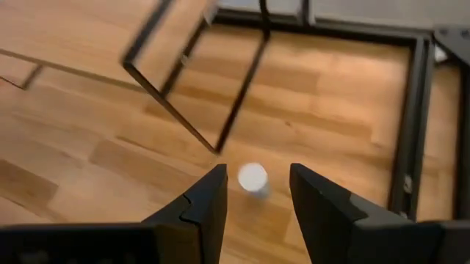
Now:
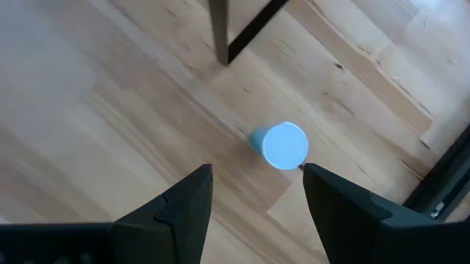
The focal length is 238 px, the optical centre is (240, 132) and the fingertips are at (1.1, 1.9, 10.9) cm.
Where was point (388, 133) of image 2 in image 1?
[346, 148]
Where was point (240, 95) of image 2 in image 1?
[234, 168]
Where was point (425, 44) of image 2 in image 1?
[336, 87]
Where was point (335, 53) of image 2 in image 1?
[282, 118]
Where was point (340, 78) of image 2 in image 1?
[292, 130]
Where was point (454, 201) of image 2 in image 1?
[416, 172]
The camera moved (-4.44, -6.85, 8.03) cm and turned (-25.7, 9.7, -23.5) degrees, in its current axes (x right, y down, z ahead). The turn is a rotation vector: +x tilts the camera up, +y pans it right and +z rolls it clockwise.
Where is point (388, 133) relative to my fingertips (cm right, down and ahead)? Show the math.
In image 1: (346, 148)
Lens distortion: small
Without the rotation = (346, 148) rotated by (25.7, -9.7, 23.5) degrees = (311, 75)
Parallax in x = 311 - 388 = -77 px
Pixels from centre = 311 - 240 = 71 px
Depth = (focal length * move right - pixels from centre * move ahead) / parallax = (238 * (-4.44) - 71 * 8.03) / (-77) = (-1056.72 - 570.13) / (-77) = -1626.85 / (-77) = 21.1 cm
Right of the camera = (x - centre x) * depth / focal length = (388 - 240) * 21.1 / 238 = 13.1 cm
Down from the camera = (y - centre y) * depth / focal length = (133 - 132) * 21.1 / 238 = 0.1 cm
Offset = (right, down, depth) - fingertips = (13.1, 0.1, 21.1) - (1.1, 1.9, 10.9) = (12.0, -1.8, 10.2) cm
If I closed now, would that point be between the fingertips? no
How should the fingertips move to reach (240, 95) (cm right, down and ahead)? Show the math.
In image 1: (234, 168)
Lens distortion: small
Without the rotation = (234, 168) rotated by (25.7, -9.7, 23.5) degrees = (201, 47)
Parallax in y = 47 - 95 = -48 px
Pixels from centre = 47 - 132 = -85 px
Depth = (focal length * move down - pixels from centre * move ahead) / parallax = (238 * (-6.85) - (-85) * 8.03) / (-48) = (-1630.3 - (-682.55)) / (-48) = -947.75 / (-48) = 19.7 cm
Right of the camera = (x - centre x) * depth / focal length = (240 - 240) * 19.7 / 238 = 0.0 cm
Down from the camera = (y - centre y) * depth / focal length = (95 - 132) * 19.7 / 238 = -3.1 cm
Offset = (right, down, depth) - fingertips = (0.0, -3.1, 19.7) - (1.1, 1.9, 10.9) = (-1.1, -5.0, 8.8) cm
If I closed now, would that point be between the fingertips? no
